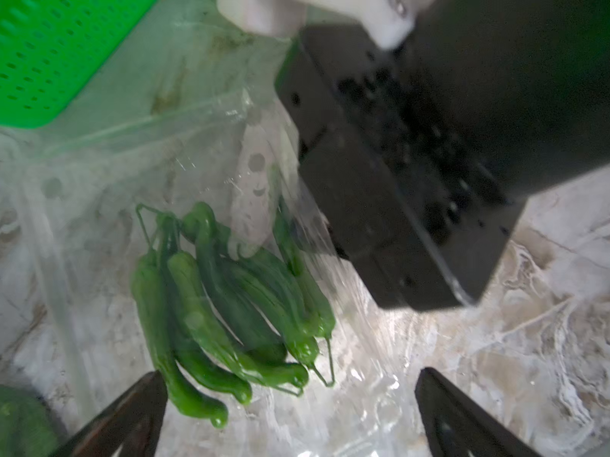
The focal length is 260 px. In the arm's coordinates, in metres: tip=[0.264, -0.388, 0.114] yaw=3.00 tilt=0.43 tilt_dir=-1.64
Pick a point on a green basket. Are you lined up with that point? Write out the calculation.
Green basket: pixel (15, 53)
Where the gripper would land: (297, 302)
Offset right in the picture ≈ -0.150 m
Offset up in the picture ≈ 0.142 m
Picture right, in the arm's axes = (cos(yaw), sin(yaw)) = (cos(3.00), sin(3.00)) = (-0.990, 0.141)
Picture up, in the arm's axes = (-sin(yaw), cos(yaw)) = (-0.141, -0.990)
Move = offset right × picture right + offset up × picture up = -0.150 × (-0.990, 0.141) + 0.142 × (-0.141, -0.990) = (0.128, -0.162) m
Target = tip + move = (0.264, -0.388) + (0.128, -0.162) = (0.392, -0.550) m
Distance to move = √(0.128² + (-0.162)²) = 0.206 m
Lined up (within 0.02 m)? 0.206 ≥ 0.02, so no
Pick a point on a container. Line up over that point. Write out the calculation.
Container: pixel (211, 153)
Where the gripper would land: (297, 302)
Offset right in the picture ≈ -0.063 m
Offset up in the picture ≈ 0.105 m
Picture right, in the arm's axes = (cos(yaw), sin(yaw)) = (cos(3.00), sin(3.00)) = (-0.990, 0.141)
Picture up, in the arm's axes = (-sin(yaw), cos(yaw)) = (-0.141, -0.990)
Move = offset right × picture right + offset up × picture up = -0.063 × (-0.990, 0.141) + 0.105 × (-0.141, -0.990) = (0.048, -0.113) m
Target = tip + move = (0.264, -0.388) + (0.048, -0.113) = (0.312, -0.501) m
Distance to move = √(0.048² + (-0.113)²) = 0.123 m
Lined up to begin with (within 0.02 m)? 0.123 ≥ 0.02, so no
